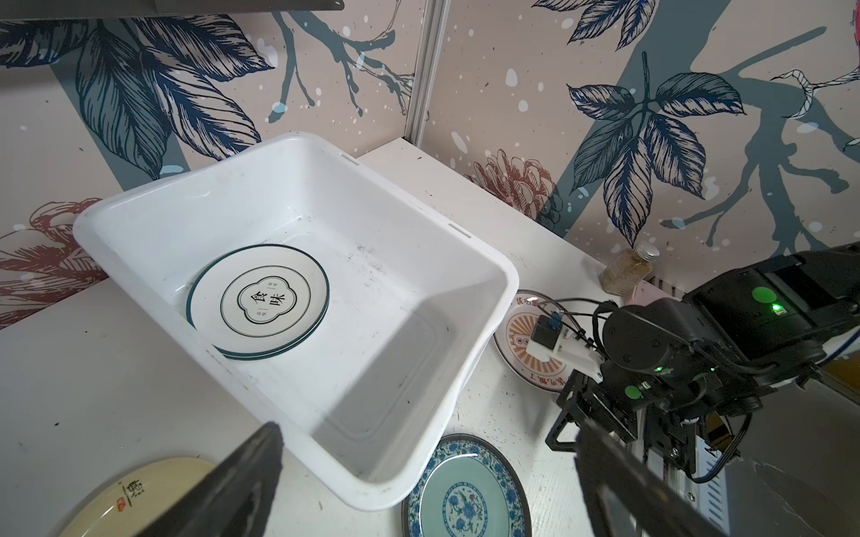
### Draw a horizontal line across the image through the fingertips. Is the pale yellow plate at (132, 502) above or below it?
Below

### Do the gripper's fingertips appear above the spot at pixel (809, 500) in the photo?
Yes

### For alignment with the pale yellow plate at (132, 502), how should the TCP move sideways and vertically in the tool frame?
Left: 0.283 m, down: 0.238 m

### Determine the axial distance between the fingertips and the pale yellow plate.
0.106 m

